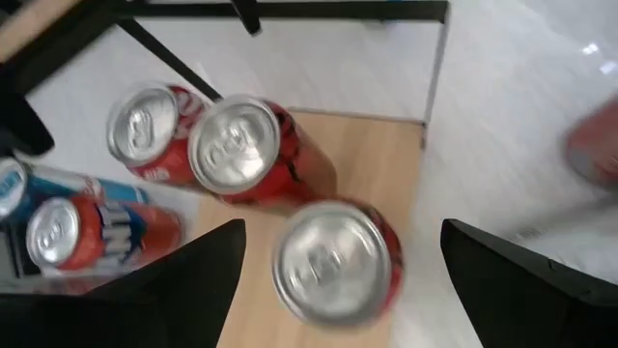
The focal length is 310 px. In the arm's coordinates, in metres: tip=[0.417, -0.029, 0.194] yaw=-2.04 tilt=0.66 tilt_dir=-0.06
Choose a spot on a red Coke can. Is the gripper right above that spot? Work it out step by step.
Red Coke can: at (593, 136)
Going straight down, the gripper lands at: (355, 237)
Offset right in the image ≈ 0.157 m
Offset up in the image ≈ 0.075 m
Image right, in the arm's axes = (cos(yaw), sin(yaw)) = (cos(-2.04), sin(-2.04)) = (-0.452, -0.892)
Image up, in the arm's axes = (-sin(yaw), cos(yaw)) = (0.892, -0.452)
Move = offset right · image right + offset up · image up = 0.157 · (-0.452, -0.892) + 0.075 · (0.892, -0.452) = (-0.004, -0.174) m
Goal = tip + move = (0.417, -0.029) + (-0.004, -0.174) = (0.413, -0.203) m
Length of the move = √((-0.004)² + (-0.174)²) = 0.174 m
Lined up (within 0.02 m)? 0.174 ≥ 0.02, so no
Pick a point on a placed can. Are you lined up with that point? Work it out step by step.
Placed can: at (338, 260)
Going straight down, the gripper lands at: (355, 237)
Offset right in the image ≈ -0.007 m
Offset up in the image ≈ -0.010 m
Image right, in the arm's axes = (cos(yaw), sin(yaw)) = (cos(-2.04), sin(-2.04)) = (-0.452, -0.892)
Image up, in the arm's axes = (-sin(yaw), cos(yaw)) = (0.892, -0.452)
Move = offset right · image right + offset up · image up = -0.007 · (-0.452, -0.892) + (-0.010) · (0.892, -0.452) = (-0.006, 0.011) m
Goal = tip + move = (0.417, -0.029) + (-0.006, 0.011) = (0.411, -0.018) m
Length of the move = √((-0.006)² + 0.011²) = 0.013 m
Lined up (within 0.02 m)? 0.013 < 0.02, so yes
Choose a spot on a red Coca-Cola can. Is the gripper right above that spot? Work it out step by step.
Red Coca-Cola can: at (157, 111)
Going straight down, the gripper lands at: (355, 237)
Offset right in the image ≈ -0.116 m
Offset up in the image ≈ 0.077 m
Image right, in the arm's axes = (cos(yaw), sin(yaw)) = (cos(-2.04), sin(-2.04)) = (-0.452, -0.892)
Image up, in the arm's axes = (-sin(yaw), cos(yaw)) = (0.892, -0.452)
Move = offset right · image right + offset up · image up = -0.116 · (-0.452, -0.892) + 0.077 · (0.892, -0.452) = (0.121, 0.069) m
Goal = tip + move = (0.417, -0.029) + (0.121, 0.069) = (0.538, 0.040) m
Length of the move = √(0.121² + 0.069²) = 0.139 m
Lined up (within 0.02 m)? 0.139 ≥ 0.02, so no
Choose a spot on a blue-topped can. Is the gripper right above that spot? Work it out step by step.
Blue-topped can: at (31, 183)
Going straight down, the gripper lands at: (355, 237)
Offset right in the image ≈ -0.275 m
Offset up in the image ≈ 0.052 m
Image right, in the arm's axes = (cos(yaw), sin(yaw)) = (cos(-2.04), sin(-2.04)) = (-0.452, -0.892)
Image up, in the arm's axes = (-sin(yaw), cos(yaw)) = (0.892, -0.452)
Move = offset right · image right + offset up · image up = -0.275 · (-0.452, -0.892) + 0.052 · (0.892, -0.452) = (0.171, 0.222) m
Goal = tip + move = (0.417, -0.029) + (0.171, 0.222) = (0.588, 0.193) m
Length of the move = √(0.171² + 0.222²) = 0.280 m
Lined up (within 0.02 m)? 0.280 ≥ 0.02, so no
